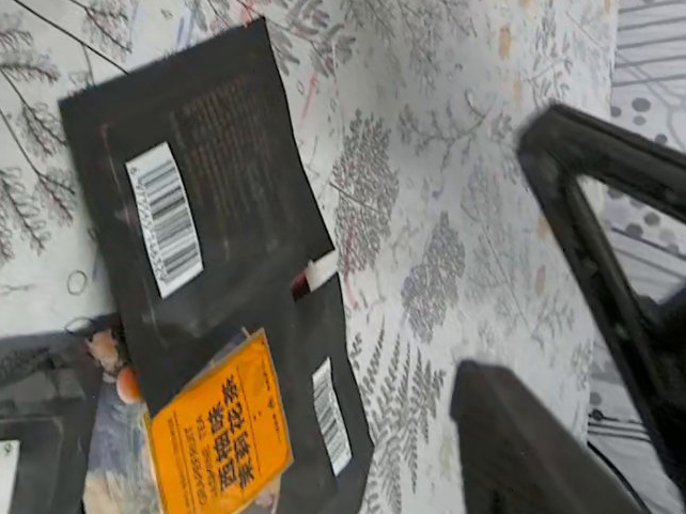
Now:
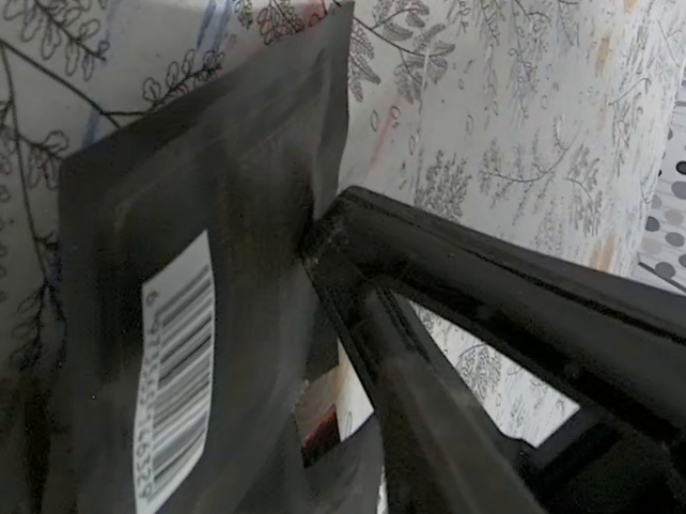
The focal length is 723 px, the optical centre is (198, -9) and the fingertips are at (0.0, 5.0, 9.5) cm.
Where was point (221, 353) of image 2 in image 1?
[197, 211]
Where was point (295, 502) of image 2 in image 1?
[288, 317]
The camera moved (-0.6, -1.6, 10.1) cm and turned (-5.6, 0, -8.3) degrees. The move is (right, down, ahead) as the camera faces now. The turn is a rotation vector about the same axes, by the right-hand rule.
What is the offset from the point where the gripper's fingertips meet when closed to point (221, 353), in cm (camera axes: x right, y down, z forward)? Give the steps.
Match in image 1: (197, 211)
Lens distortion: small
With the camera's turn undone = (197, 211) rotated by (5.6, 0, 8.3) degrees = (171, 134)
Disparity in y = 134 − 353 = -219 px
Pixels from centre = 134 − (-9) = 143 px
Depth = (focal length × move down − pixels from centre × move ahead) ÷ disparity = (723 × (-1.6) − 143 × 10.1) ÷ (-219) = (-1156.8 − 1444.3) ÷ (-219) = -2601.1 ÷ (-219) = 11.9 cm
Right of the camera ≈ 0.4 cm
Down from the camera ≈ 5.6 cm
Offset = (right, down, depth) − fingertips = (0.4, 5.6, 11.9) − (0.0, 5.0, 9.5) = (0.4, 0.6, 2.4) cm
Between the fingers? no
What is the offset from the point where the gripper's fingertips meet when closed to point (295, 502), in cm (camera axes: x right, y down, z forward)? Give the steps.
Match in image 1: (288, 317)
Lens distortion: small
With the camera's turn undone = (288, 317) rotated by (5.6, 0, 8.3) degrees = (243, 245)
Disparity in y = 245 − 502 = -257 px
Pixels from centre = 245 − (-9) = 254 px
Depth = (focal length × move down − pixels from centre × move ahead) ÷ disparity = (723 × (-1.6) − 254 × 10.1) ÷ (-257) = (-1156.8 − 2565.4) ÷ (-257) = -3722.2 ÷ (-257) = 14.5 cm
Right of the camera ≈ 1.9 cm
Down from the camera ≈ 9.6 cm
Offset = (right, down, depth) − fingertips = (1.9, 9.6, 14.5) − (0.0, 5.0, 9.5) = (1.9, 4.6, 5.0) cm
Between the fingers? no
